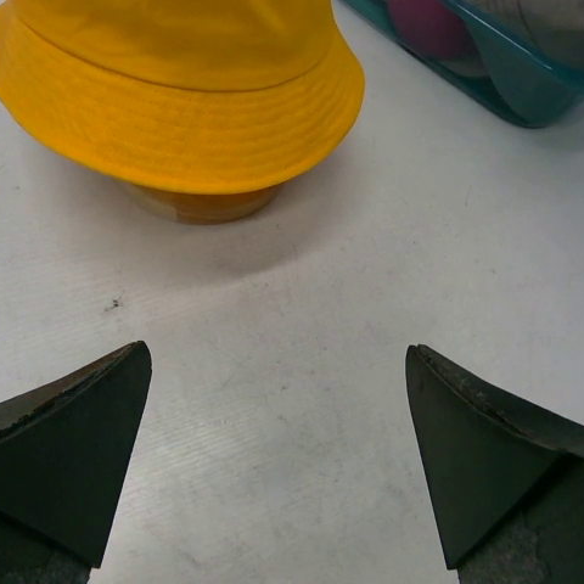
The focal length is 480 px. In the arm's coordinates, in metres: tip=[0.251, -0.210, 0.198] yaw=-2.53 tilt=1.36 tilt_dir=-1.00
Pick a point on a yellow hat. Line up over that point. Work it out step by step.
Yellow hat: at (183, 96)
Spot straight below the gripper: (238, 450)
Offset right in the image ≈ -0.049 m
Offset up in the image ≈ 0.152 m
Image right, in the arm's axes = (cos(yaw), sin(yaw)) = (cos(-2.53), sin(-2.53)) = (-0.819, -0.574)
Image up, in the arm's axes = (-sin(yaw), cos(yaw)) = (0.574, -0.819)
Move = offset right × image right + offset up × image up = -0.049 × (-0.819, -0.574) + 0.152 × (0.574, -0.819) = (0.127, -0.096) m
Target = tip + move = (0.251, -0.210) + (0.127, -0.096) = (0.378, -0.306) m
Distance to move = √(0.127² + (-0.096)²) = 0.159 m
Lined up before moving (within 0.02 m)? 0.159 ≥ 0.02, so no
